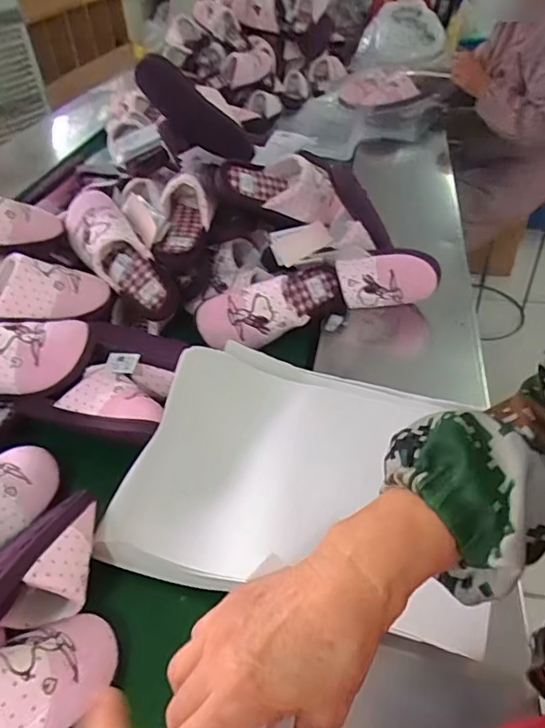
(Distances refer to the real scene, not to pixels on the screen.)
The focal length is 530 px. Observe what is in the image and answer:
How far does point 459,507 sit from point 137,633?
0.409 metres

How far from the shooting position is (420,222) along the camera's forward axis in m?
1.746

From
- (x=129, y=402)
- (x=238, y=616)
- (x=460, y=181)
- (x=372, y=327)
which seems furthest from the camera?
(x=460, y=181)

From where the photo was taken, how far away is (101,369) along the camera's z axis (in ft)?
2.309

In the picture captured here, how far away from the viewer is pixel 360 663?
249 millimetres

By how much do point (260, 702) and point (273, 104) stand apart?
5.560 ft

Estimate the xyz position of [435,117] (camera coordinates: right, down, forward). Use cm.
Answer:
(47.6, -72.1, 156.3)

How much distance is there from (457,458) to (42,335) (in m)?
0.554

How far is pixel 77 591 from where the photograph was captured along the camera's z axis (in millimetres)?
492

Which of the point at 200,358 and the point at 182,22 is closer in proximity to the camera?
the point at 200,358

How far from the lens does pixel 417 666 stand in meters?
0.485

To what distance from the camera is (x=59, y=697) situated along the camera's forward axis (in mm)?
433

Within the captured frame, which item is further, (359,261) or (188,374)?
(359,261)

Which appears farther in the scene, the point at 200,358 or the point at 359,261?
the point at 359,261

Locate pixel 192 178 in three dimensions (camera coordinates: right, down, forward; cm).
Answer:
(-12.5, -29.3, 84.1)

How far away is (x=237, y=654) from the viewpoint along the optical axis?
0.821ft

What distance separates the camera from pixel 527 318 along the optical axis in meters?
2.054

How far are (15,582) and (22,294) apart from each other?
1.317ft

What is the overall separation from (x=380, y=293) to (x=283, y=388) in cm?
25.0

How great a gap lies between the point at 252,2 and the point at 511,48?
3.294 feet

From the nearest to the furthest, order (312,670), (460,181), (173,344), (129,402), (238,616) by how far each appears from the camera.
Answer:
(312,670)
(238,616)
(129,402)
(173,344)
(460,181)

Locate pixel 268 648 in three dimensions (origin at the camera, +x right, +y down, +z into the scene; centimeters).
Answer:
(-0.2, 13.3, 25.0)

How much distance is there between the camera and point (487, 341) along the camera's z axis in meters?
2.027
